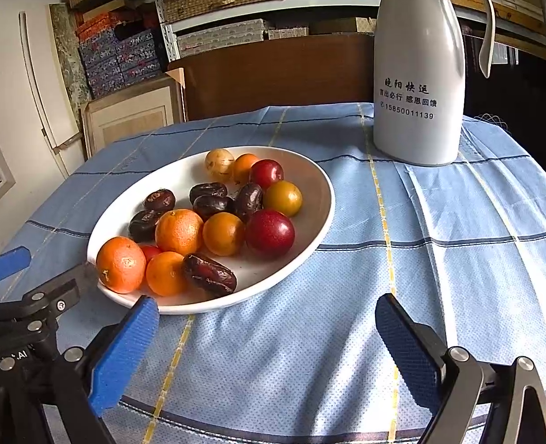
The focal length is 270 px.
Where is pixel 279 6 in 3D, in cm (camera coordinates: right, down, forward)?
(2.9, -85.6, 84.5)

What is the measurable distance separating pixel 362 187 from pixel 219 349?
9.25 inches

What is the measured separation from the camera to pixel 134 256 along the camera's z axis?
18.9cm

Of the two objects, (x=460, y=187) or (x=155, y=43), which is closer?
(x=460, y=187)

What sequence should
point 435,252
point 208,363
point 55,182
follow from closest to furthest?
point 208,363
point 435,252
point 55,182

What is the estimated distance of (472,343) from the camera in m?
0.145

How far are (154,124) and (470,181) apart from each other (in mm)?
1229

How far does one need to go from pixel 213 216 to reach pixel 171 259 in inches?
2.14

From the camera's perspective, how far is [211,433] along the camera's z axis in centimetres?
13.1

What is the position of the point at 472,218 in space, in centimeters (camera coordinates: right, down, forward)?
(21.5, -0.3, 23.9)

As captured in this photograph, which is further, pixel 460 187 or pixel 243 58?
pixel 243 58

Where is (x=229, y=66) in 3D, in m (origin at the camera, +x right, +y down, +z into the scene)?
(-0.182, -0.657, 1.020)

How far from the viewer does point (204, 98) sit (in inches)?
43.38

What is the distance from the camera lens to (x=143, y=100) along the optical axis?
1.082 meters

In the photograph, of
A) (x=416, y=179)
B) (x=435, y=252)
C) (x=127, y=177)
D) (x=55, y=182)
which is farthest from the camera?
(x=55, y=182)

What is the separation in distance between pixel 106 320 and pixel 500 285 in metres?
0.353

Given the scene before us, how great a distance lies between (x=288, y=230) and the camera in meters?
0.215

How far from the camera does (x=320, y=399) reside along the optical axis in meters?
0.143

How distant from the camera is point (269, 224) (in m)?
0.212

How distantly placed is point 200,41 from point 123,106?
1.586ft

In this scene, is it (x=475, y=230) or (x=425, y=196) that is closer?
(x=475, y=230)

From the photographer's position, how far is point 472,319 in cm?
15.9

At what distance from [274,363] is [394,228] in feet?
0.553
